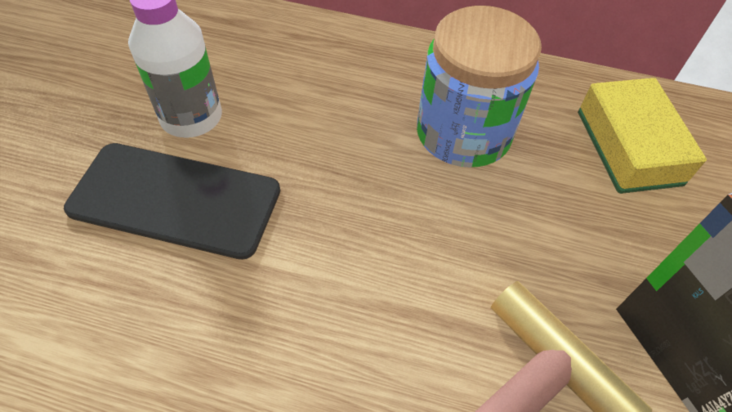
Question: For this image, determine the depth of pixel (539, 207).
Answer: 17.6 inches

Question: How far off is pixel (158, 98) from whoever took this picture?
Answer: 17.4 inches

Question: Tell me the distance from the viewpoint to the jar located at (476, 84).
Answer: 15.4 inches

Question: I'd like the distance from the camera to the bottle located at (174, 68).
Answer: 16.4 inches

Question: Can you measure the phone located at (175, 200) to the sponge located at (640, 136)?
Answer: 14.5 inches

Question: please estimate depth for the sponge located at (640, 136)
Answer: 17.5 inches

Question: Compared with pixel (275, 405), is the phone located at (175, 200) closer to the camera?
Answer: no

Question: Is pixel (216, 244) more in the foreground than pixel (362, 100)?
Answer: yes

